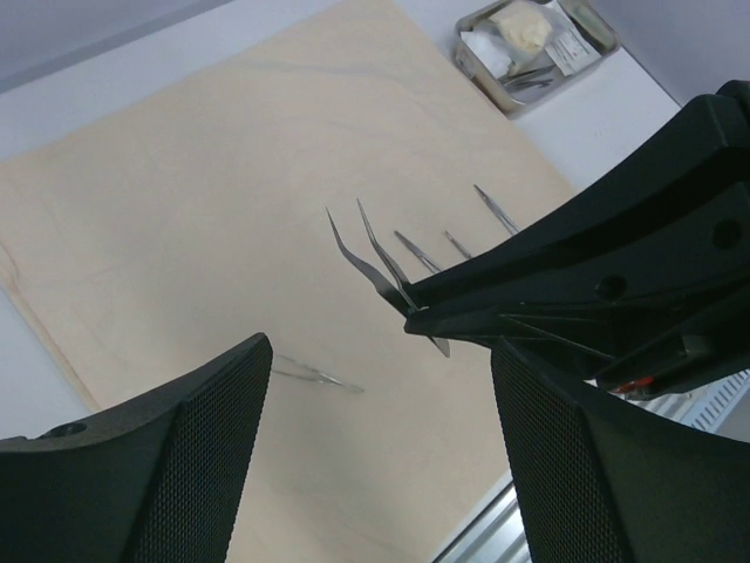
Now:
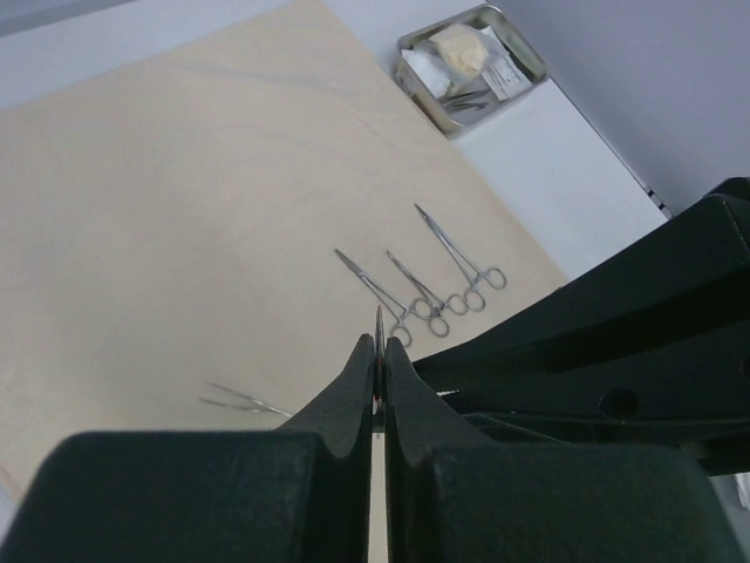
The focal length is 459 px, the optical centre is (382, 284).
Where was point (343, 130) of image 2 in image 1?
[403, 116]
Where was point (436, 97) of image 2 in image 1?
[496, 78]
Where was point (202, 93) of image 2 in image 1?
[270, 88]
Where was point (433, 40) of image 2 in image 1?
[493, 19]
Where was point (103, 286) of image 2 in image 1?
[187, 267]
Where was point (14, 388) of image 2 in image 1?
[117, 354]
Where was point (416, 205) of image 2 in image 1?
[476, 186]
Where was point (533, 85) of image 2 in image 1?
[602, 56]
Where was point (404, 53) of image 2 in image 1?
[464, 35]
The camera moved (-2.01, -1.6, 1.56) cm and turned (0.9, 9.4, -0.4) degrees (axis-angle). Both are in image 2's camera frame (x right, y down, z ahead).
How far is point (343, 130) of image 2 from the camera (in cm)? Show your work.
In image 1: (403, 116)
Lens distortion: small
With the camera's turn undone = (403, 116) rotated by (-0.9, -9.4, 0.4) degrees = (329, 123)
Shift in x = 329 − 343 = -14 px
Pixels from centre = 329 − 382 = -53 px
Depth = (focal length × move right − pixels from centre × move ahead) ÷ shift = (459 × (-2.01) − (-53) × 1.56) ÷ (-14) = (-922.59 − (-82.68)) ÷ (-14) = -839.91 ÷ (-14) = 60.0 cm
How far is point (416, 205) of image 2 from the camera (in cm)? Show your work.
In image 1: (476, 186)
Lens distortion: small
With the camera's turn undone = (476, 186) rotated by (-0.9, -9.4, 0.4) degrees = (400, 196)
Shift in x = 400 − 416 = -16 px
Pixels from centre = 400 − 382 = 18 px
Depth = (focal length × move right − pixels from centre × move ahead) ÷ shift = (459 × (-2.01) − 18 × 1.56) ÷ (-16) = (-922.59 − 28.08) ÷ (-16) = -950.67 ÷ (-16) = 59.4 cm
